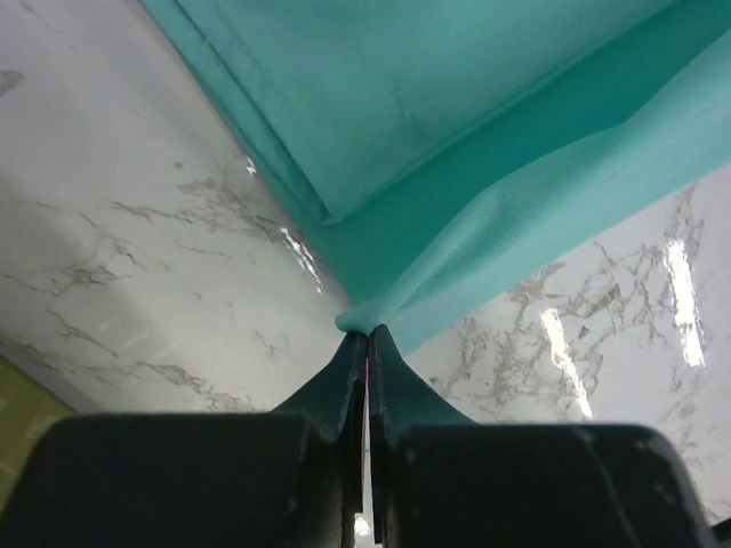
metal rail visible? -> no
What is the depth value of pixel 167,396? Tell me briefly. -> I'd say 9.3 in.
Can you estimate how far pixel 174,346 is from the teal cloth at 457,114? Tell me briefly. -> It's about 6.8 in.
